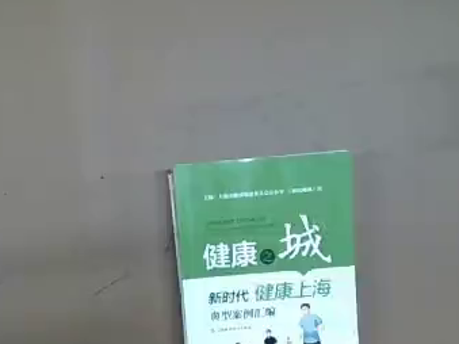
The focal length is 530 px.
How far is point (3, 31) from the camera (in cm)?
53.5
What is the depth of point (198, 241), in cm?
51.4
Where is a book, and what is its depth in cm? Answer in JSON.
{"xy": [261, 224], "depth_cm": 51.2}
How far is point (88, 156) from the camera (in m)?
0.548
